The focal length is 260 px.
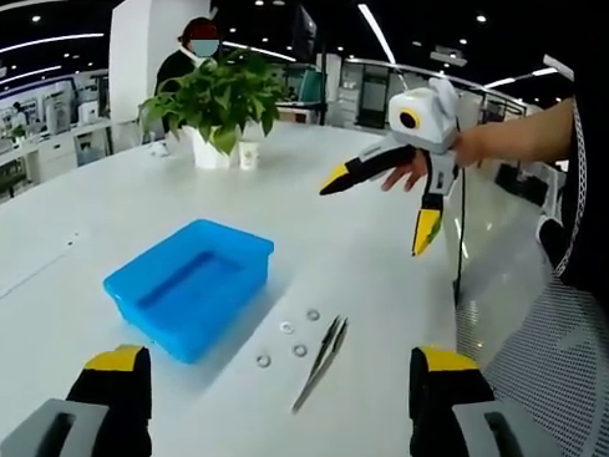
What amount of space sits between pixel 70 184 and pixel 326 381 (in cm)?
85.2

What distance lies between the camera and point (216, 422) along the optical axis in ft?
0.53

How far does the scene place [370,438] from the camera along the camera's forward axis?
16.0 cm

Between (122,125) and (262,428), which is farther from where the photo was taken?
(122,125)

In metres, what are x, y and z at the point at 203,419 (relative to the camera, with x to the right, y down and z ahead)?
(-0.078, 0.155, 0.161)

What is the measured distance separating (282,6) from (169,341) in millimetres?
4757

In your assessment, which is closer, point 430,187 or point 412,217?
point 430,187

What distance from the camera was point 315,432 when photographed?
16.4cm

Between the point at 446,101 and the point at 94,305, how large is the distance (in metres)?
0.47

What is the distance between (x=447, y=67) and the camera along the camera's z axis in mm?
4267

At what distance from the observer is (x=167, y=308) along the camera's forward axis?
0.26m

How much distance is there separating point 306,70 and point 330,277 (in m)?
1.63

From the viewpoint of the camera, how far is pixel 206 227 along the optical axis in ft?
1.10

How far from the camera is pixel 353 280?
34.1 cm

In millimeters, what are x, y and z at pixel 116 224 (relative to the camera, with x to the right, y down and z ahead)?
(-346, -9, 398)

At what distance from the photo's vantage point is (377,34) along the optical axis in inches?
151.62

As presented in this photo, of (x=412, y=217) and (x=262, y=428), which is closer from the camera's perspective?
(x=262, y=428)

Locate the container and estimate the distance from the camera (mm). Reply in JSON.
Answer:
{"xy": [231, 305], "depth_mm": 253}
